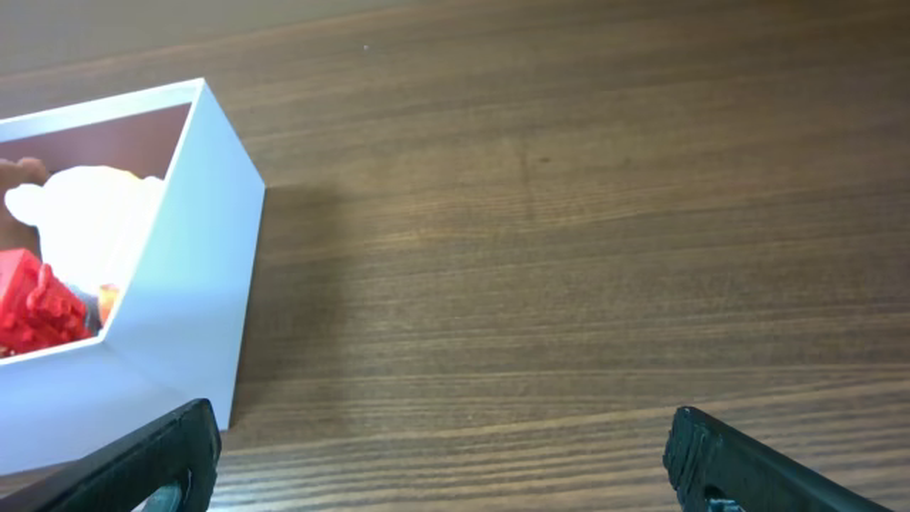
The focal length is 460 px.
The lateral correction needed for the brown plush is to the left.
The axial distance from the jaws to the brown plush is 20.5 centimeters.
